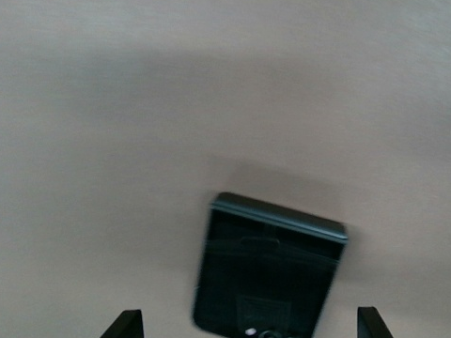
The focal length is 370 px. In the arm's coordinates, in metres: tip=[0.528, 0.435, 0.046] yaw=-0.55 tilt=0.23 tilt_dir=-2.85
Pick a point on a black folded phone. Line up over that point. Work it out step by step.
Black folded phone: at (268, 280)
Where the gripper would land: (261, 283)
Offset right in the picture ≈ 0.003 m
Offset up in the picture ≈ 0.002 m
Picture right, in the arm's axes = (cos(yaw), sin(yaw)) = (cos(-0.55), sin(-0.55)) = (0.853, -0.523)
Picture up, in the arm's axes = (-sin(yaw), cos(yaw)) = (0.523, 0.853)
Move = offset right × picture right + offset up × picture up = 0.003 × (0.853, -0.523) + 0.002 × (0.523, 0.853) = (0.004, 0.000) m
Goal = tip + move = (0.528, 0.435) + (0.004, 0.000) = (0.532, 0.435) m
Distance to move = √(0.004² + 0.000²) = 0.004 m
Lined up before the move (within 0.02 m)? 0.004 < 0.02, so yes
